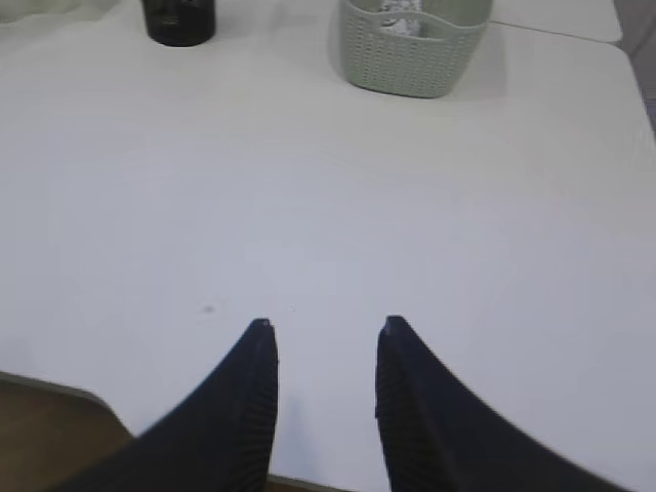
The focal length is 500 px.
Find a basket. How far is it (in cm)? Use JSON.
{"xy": [424, 66], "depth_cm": 50.8}
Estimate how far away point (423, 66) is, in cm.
50.8
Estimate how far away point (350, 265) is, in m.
0.403
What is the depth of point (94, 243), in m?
0.398
